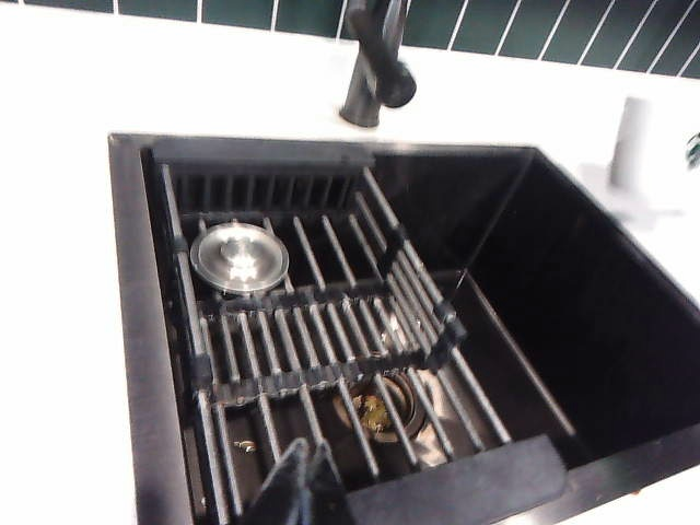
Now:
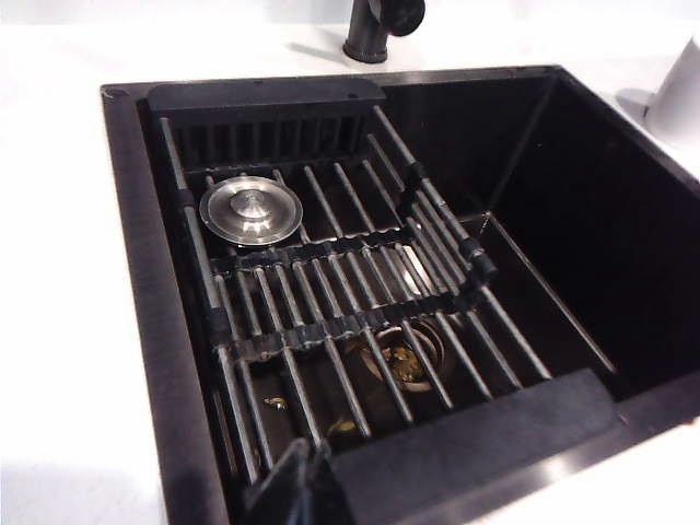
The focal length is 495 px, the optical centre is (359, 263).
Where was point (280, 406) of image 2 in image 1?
[249, 448]
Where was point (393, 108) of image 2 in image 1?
[381, 170]
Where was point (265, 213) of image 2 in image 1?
[252, 261]
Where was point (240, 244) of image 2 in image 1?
[226, 289]
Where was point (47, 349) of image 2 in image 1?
[36, 384]
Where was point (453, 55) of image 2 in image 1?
[440, 125]
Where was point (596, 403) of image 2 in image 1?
[550, 469]
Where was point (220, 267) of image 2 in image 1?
[205, 310]
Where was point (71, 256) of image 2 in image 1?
[66, 294]
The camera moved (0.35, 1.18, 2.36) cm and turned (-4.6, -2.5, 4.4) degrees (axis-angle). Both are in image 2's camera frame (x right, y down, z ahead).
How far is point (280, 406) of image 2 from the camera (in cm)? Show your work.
In image 1: (249, 448)
Lens distortion: small
Corrected for the turn = (249, 448) rotated by (4.6, 2.5, -4.4) degrees = (287, 409)
Parallax in x = 287 - 280 = 7 px, too small to triangulate
Depth: about 46.2 cm
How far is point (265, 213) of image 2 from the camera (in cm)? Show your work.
In image 1: (252, 261)
Lens distortion: small
Corrected for the turn = (252, 261) rotated by (4.6, 2.5, -4.4) degrees = (273, 229)
Parallax in y = 229 - 213 = 16 px
Pixels from centre = 229 - 263 = -34 px
Depth = (focal length * move down - pixels from centre * move ahead) / parallax = (495 * 1.18 - (-34) * 2.36) / 16 = (584.1 - (-80.24)) / 16 = 664.34 / 16 = 41.5 cm
